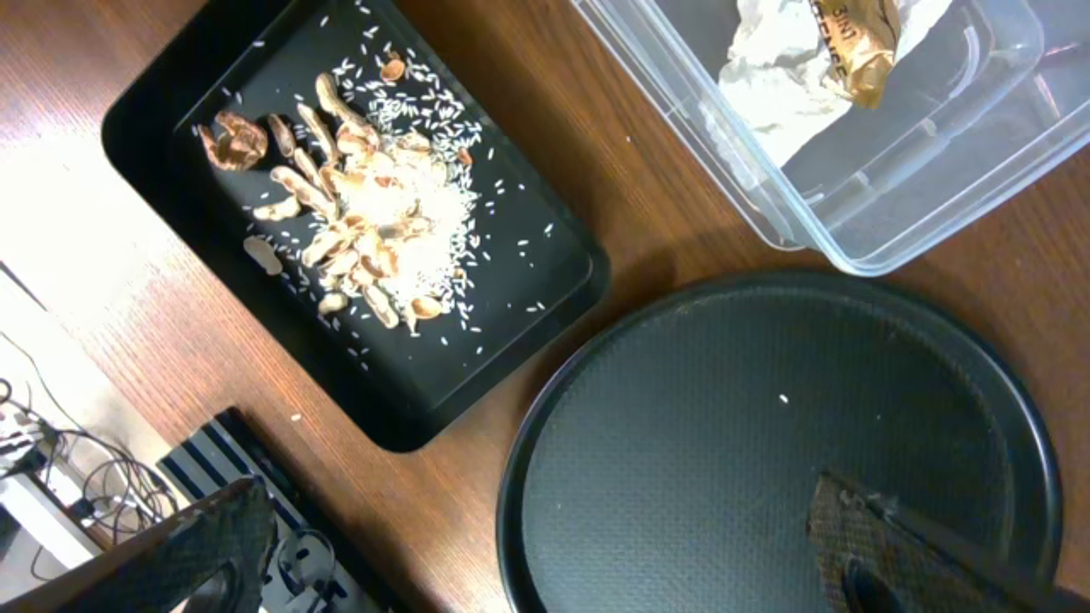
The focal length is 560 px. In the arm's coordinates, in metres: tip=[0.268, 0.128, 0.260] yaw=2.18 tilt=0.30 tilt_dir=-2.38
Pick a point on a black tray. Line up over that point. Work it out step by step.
Black tray: pixel (402, 389)
Going straight down, the gripper lands at: (564, 295)
Error right in the picture ≈ -0.109 m
Error up in the picture ≈ -0.068 m
Picture right, in the arm's axes = (cos(yaw), sin(yaw)) = (cos(2.18), sin(2.18)) = (-0.572, 0.820)
Picture up, in the arm's axes = (-sin(yaw), cos(yaw)) = (-0.820, -0.572)
Move = error right * picture right + error up * picture up = -0.109 * (-0.572, 0.820) + (-0.068) * (-0.820, -0.572) = (0.118, -0.050) m
Target = tip + move = (0.268, 0.128) + (0.118, -0.050) = (0.386, 0.078) m
Distance to move = sqrt(0.118^2 + (-0.050)^2) = 0.128 m
Already lined up (within 0.02 m)? 0.128 >= 0.02, so no
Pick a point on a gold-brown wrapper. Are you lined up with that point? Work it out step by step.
Gold-brown wrapper: pixel (864, 45)
Going straight down, the gripper lands at: (564, 295)
Error right in the picture ≈ 0.153 m
Error up in the picture ≈ 0.141 m
Picture right, in the arm's axes = (cos(yaw), sin(yaw)) = (cos(2.18), sin(2.18)) = (-0.572, 0.820)
Picture up, in the arm's axes = (-sin(yaw), cos(yaw)) = (-0.820, -0.572)
Move = error right * picture right + error up * picture up = 0.153 * (-0.572, 0.820) + 0.141 * (-0.820, -0.572) = (-0.203, 0.045) m
Target = tip + move = (0.268, 0.128) + (-0.203, 0.045) = (0.065, 0.173) m
Distance to move = sqrt((-0.203)^2 + 0.045^2) = 0.208 m
Lined up (within 0.02 m)? 0.208 >= 0.02, so no
